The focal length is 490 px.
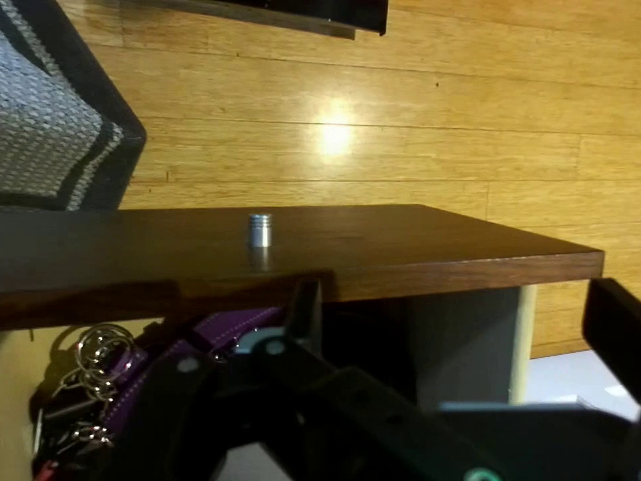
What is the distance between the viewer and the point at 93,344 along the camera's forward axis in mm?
336

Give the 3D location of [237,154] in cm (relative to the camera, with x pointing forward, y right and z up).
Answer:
(113.5, -18.7, 19.6)

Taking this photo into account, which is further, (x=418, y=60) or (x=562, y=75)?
(x=562, y=75)

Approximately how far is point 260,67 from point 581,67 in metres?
0.91

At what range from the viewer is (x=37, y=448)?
0.34 m

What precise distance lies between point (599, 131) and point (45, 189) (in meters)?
1.44

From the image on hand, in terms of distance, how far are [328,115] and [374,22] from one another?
231 millimetres

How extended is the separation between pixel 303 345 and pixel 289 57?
109.5cm

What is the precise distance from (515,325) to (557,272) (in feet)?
0.16

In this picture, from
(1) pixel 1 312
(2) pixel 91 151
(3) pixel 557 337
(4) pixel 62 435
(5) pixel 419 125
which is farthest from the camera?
(3) pixel 557 337

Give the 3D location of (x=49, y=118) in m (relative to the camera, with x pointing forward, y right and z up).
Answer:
(0.898, -0.471, 0.213)

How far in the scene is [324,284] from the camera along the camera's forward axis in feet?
0.64

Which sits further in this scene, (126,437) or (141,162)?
(141,162)

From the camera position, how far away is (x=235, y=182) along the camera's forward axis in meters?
1.15

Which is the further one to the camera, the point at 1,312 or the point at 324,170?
the point at 324,170

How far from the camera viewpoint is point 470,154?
130.0 centimetres

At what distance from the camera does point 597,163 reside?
4.669 ft

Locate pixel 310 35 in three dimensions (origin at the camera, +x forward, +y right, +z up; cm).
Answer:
(112.8, -2.1, 47.0)

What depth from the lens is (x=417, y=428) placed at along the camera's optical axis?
0.265ft

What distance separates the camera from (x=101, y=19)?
1017mm

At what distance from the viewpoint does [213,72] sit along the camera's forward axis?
108.8 centimetres

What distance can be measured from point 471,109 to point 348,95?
1.143 feet

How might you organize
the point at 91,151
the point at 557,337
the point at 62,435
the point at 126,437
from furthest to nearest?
the point at 557,337 → the point at 91,151 → the point at 62,435 → the point at 126,437
